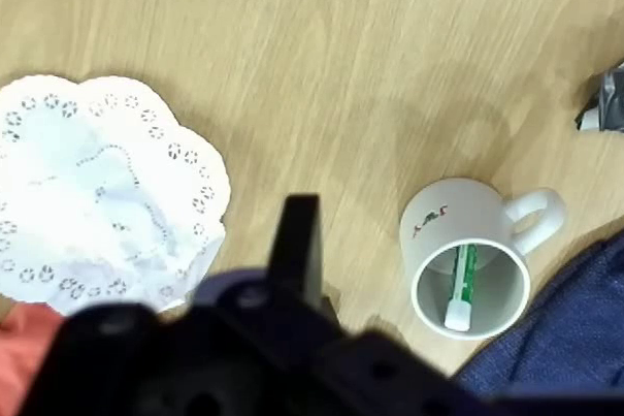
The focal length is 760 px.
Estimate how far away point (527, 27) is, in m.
0.59
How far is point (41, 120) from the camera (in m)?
0.61
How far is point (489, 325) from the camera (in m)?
0.57
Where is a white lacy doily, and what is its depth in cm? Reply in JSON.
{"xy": [91, 189], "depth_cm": 61.9}
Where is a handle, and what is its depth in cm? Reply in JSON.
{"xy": [540, 199], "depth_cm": 57.8}
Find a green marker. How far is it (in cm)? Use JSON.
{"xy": [462, 277], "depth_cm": 56.1}
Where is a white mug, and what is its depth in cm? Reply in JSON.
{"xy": [458, 215], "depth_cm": 57.5}
